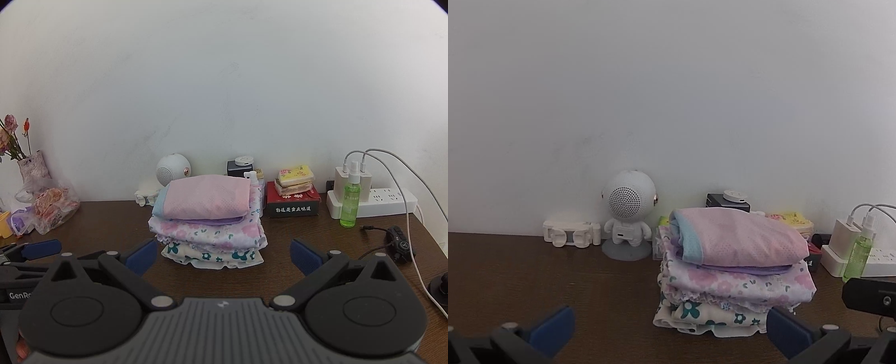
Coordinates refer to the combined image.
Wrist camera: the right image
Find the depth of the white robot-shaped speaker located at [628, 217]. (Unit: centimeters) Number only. 43.6
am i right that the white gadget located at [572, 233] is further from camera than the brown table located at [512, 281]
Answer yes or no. yes
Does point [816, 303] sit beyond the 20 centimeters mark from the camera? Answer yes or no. yes
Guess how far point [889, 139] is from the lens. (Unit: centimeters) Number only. 49.9
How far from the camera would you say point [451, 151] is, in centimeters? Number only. 44.7
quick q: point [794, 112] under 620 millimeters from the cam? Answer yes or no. yes
